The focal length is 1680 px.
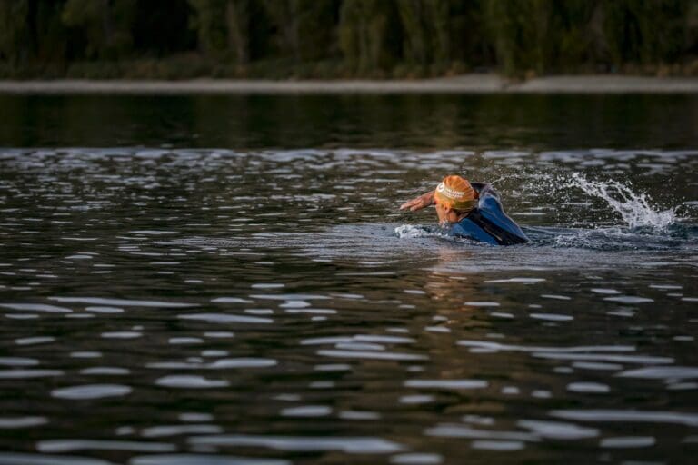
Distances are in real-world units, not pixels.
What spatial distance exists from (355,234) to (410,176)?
11200 millimetres

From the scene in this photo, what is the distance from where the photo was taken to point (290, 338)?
1334 centimetres

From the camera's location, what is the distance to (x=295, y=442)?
994 cm

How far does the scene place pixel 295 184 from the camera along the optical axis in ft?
97.8

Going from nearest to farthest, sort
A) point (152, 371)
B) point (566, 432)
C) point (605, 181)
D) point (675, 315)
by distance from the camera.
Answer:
point (566, 432)
point (152, 371)
point (675, 315)
point (605, 181)

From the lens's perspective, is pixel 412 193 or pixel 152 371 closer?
pixel 152 371

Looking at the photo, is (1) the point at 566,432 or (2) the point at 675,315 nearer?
(1) the point at 566,432

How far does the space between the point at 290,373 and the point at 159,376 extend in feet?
3.04

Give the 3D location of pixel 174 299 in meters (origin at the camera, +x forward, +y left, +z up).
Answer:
(15.45, 1.61, -0.61)

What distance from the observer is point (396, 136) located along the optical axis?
149 feet

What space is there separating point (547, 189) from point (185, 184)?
646 cm

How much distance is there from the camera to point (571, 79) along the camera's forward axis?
7806cm

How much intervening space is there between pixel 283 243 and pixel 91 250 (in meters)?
2.27

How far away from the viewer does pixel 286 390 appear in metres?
11.3

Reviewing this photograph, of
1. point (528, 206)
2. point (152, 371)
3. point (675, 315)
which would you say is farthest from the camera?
point (528, 206)

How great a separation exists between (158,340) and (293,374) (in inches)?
71.1

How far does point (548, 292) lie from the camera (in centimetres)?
1565

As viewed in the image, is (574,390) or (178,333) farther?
(178,333)

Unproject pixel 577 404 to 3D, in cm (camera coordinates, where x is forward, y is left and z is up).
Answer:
(1088, -148, -112)

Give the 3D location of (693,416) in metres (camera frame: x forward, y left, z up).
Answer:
(10.52, -2.15, -1.15)

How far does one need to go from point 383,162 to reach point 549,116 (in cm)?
2016

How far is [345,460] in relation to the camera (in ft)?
31.2

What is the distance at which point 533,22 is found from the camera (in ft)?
255
